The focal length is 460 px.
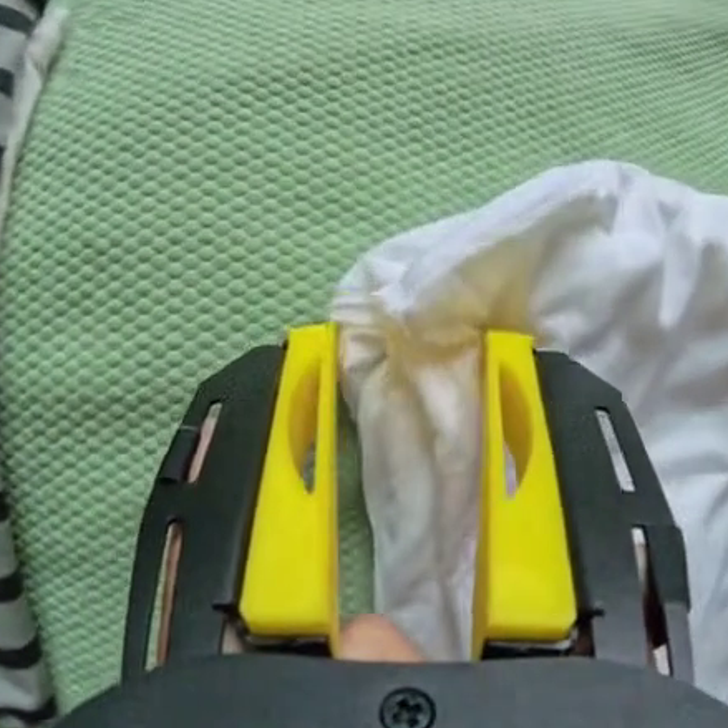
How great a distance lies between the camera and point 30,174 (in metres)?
0.189

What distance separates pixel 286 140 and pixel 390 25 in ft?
0.308

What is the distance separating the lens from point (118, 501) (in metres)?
0.193

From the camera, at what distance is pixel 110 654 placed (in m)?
0.190

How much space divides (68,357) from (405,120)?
195 mm

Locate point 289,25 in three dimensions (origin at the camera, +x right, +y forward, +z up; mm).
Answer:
(-44, 208, 178)

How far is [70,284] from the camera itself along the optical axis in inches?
7.49

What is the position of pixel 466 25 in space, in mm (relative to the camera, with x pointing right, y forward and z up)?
(55, 223, 195)

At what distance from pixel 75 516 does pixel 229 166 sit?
17.7cm

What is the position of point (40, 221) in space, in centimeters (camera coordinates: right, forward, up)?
(-15.6, 18.8, 6.6)

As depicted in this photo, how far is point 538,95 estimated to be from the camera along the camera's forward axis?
8.96 inches

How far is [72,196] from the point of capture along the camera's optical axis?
0.626 feet

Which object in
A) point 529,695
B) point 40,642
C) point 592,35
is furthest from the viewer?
point 592,35

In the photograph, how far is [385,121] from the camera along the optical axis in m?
0.213

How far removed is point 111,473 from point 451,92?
9.88 inches

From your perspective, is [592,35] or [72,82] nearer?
[72,82]

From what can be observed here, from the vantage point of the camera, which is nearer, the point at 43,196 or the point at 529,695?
the point at 529,695

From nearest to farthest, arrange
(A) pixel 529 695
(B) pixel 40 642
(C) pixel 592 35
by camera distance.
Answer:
(A) pixel 529 695 < (B) pixel 40 642 < (C) pixel 592 35

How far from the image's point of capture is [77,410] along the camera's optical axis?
190 millimetres

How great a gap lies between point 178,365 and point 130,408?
30mm

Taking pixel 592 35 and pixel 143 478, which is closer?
pixel 143 478

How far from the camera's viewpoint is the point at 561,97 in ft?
0.755

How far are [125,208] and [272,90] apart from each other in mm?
90
